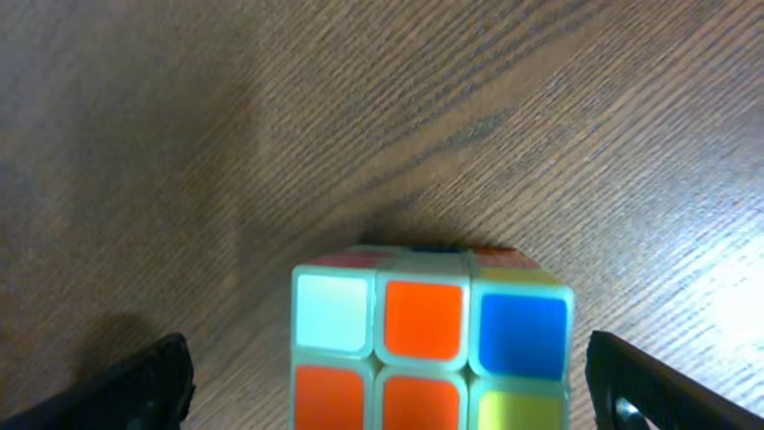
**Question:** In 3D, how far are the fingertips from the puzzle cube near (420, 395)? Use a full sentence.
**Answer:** Measured at the fingertips, my distance to the puzzle cube near (420, 395) is 0.020 m.

